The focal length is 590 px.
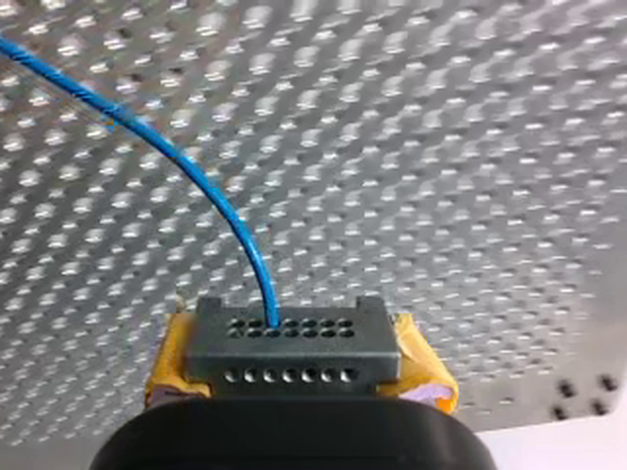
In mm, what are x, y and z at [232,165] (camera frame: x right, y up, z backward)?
(-41, 35, -297)

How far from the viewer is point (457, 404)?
1.452ft

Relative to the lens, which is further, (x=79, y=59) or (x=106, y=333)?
(x=106, y=333)

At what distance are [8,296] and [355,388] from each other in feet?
0.944

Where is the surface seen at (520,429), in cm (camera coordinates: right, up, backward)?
(16.7, -15.8, -48.7)

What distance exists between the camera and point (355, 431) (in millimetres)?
81

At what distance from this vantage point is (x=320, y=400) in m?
0.086

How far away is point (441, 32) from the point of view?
0.267 metres

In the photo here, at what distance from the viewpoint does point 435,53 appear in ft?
0.896

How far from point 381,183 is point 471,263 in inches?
3.31

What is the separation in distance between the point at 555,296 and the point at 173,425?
348 millimetres

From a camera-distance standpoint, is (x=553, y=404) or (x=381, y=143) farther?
(x=553, y=404)

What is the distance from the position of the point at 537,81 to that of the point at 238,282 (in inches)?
7.48

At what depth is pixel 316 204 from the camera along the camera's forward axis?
31.8cm

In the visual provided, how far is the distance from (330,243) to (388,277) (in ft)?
0.155

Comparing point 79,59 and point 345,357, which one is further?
point 79,59

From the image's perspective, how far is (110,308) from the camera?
0.347 m

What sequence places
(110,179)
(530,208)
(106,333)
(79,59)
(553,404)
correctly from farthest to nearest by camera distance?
(553,404) > (106,333) > (530,208) > (110,179) > (79,59)

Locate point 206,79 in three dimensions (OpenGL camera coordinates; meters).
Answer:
(-0.049, 0.071, -0.268)

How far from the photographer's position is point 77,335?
0.358 meters

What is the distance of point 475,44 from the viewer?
272 mm

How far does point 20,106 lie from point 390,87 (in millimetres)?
171

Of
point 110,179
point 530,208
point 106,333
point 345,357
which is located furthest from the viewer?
point 106,333
